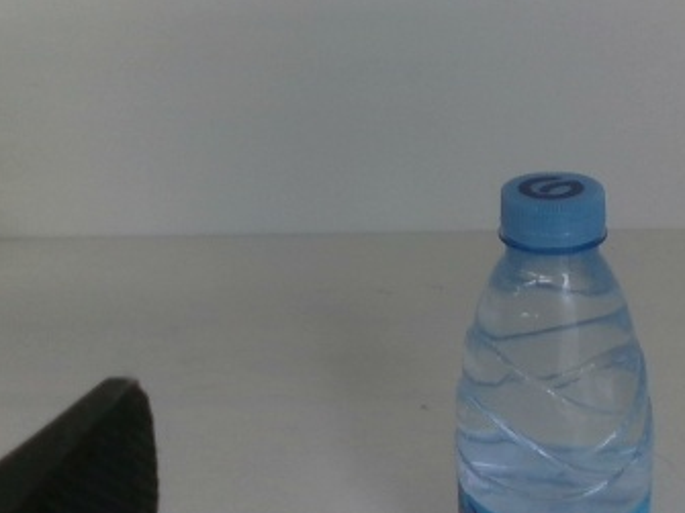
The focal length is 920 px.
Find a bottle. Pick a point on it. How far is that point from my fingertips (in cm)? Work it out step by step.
Where the fingertips would meet: pixel (432, 439), depth ~ 11.9 cm
Bottle: pixel (553, 399), depth ~ 27.6 cm
Ahead = object depth - fingertip depth = 27.6 - 11.9 = 15.7 cm
Right of the fingertips ~ 4.5 cm
Down from the fingertips ~ 3.0 cm
Straight-line distance = sqrt(ahead**2 + right**2 + down**2) = sqrt(15.7**2 + 4.5**2 + 3.0**2) = 16.6 cm
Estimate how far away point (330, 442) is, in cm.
44.6
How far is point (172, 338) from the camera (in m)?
0.546
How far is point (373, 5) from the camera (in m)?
0.611
